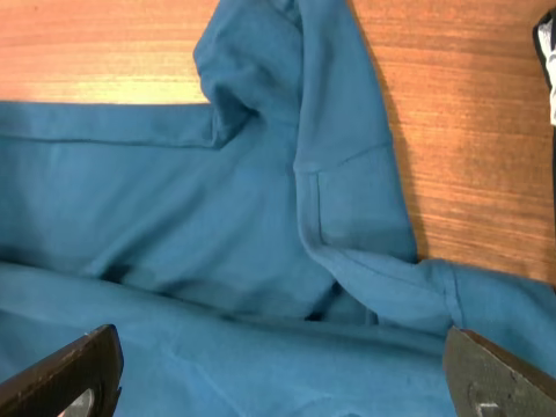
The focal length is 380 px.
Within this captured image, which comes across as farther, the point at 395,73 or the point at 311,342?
the point at 395,73

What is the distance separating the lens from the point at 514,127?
10.40 inches

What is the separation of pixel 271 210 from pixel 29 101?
31.8 cm

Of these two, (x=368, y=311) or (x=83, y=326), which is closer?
(x=368, y=311)

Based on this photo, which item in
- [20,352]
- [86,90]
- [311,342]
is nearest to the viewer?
[311,342]

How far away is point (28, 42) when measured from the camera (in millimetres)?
444

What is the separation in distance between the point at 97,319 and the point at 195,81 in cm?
22.7

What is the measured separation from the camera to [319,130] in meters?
0.29

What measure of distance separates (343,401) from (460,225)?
5.66 inches

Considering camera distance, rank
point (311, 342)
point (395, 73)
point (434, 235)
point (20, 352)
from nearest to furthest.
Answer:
point (311, 342)
point (434, 235)
point (395, 73)
point (20, 352)

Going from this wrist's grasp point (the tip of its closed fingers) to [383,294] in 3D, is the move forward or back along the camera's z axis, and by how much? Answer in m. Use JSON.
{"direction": "forward", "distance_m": 0.135}

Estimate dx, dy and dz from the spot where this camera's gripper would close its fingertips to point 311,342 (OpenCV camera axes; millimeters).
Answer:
(18, 51, 146)

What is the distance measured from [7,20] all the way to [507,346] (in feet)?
2.01

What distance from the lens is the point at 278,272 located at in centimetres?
29.6

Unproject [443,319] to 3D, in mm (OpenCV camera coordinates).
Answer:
(101, 67, 225)

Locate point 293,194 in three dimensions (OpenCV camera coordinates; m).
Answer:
(0.013, -0.012, 0.305)

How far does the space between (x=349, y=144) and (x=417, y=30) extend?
11.5 cm

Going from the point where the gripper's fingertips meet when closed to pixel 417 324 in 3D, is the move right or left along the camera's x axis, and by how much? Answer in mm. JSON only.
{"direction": "right", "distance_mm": 83}

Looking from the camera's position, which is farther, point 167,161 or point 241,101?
point 167,161

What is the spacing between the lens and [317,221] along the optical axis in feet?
0.90

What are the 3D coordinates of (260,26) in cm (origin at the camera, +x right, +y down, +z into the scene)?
(-1.5, -15.4, 31.6)

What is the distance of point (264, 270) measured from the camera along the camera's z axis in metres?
0.30

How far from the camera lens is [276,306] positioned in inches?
11.34

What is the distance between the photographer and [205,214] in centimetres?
32.7

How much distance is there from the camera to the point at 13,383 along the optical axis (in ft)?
0.21

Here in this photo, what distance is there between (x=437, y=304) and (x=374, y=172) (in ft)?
0.33

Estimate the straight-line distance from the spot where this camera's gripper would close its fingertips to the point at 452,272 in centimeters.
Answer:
16.1
